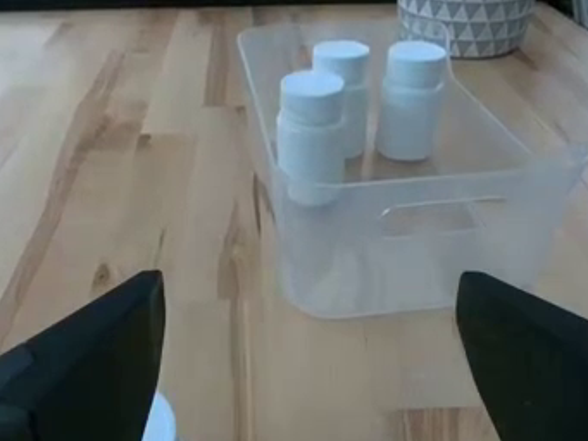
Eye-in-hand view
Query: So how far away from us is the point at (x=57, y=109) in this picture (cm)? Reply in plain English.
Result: Depth: 47.3cm.
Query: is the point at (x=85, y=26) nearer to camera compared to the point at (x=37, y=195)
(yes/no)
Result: no
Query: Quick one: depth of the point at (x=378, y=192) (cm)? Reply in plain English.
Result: The point at (x=378, y=192) sits about 23.9cm away.
